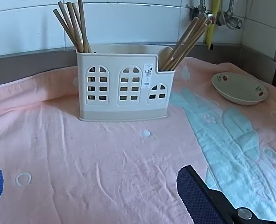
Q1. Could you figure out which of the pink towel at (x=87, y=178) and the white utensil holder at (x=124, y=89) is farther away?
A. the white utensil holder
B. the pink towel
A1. A. the white utensil holder

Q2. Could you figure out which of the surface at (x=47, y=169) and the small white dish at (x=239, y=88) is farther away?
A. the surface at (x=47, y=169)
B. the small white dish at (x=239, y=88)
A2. B. the small white dish at (x=239, y=88)

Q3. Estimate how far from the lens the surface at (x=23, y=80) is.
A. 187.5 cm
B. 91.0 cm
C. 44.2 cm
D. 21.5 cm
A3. C. 44.2 cm

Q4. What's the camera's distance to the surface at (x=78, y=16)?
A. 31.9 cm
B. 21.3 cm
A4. A. 31.9 cm

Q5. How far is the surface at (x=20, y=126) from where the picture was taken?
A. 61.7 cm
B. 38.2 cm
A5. B. 38.2 cm

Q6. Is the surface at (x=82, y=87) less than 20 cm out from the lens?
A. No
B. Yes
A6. A. No

